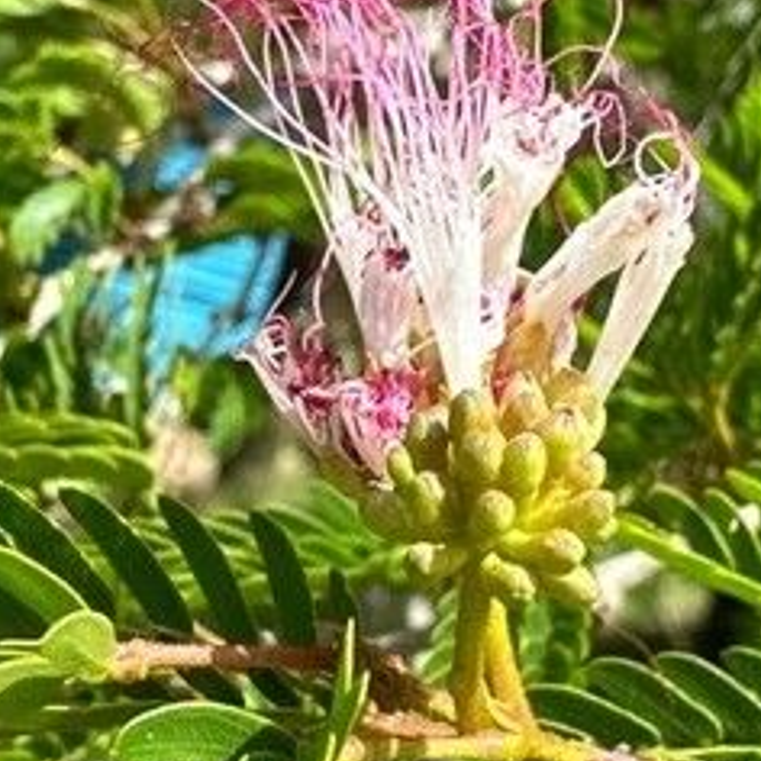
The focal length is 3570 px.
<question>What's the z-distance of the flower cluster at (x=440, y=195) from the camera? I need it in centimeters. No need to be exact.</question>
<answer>21 centimeters</answer>
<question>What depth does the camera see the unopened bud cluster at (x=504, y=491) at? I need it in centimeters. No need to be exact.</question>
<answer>20 centimeters</answer>
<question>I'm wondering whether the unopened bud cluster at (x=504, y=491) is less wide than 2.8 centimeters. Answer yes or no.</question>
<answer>Yes</answer>
